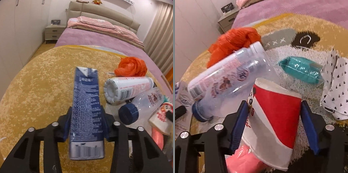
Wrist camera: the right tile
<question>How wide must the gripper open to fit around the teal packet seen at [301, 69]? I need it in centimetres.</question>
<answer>About 2.8 centimetres.</answer>
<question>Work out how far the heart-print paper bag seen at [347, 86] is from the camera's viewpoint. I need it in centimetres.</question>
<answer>About 13.4 centimetres.</answer>
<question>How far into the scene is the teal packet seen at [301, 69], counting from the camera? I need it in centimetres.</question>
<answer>About 14.0 centimetres.</answer>
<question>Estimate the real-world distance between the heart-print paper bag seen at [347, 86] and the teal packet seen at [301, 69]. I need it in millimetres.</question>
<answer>About 63 millimetres.</answer>
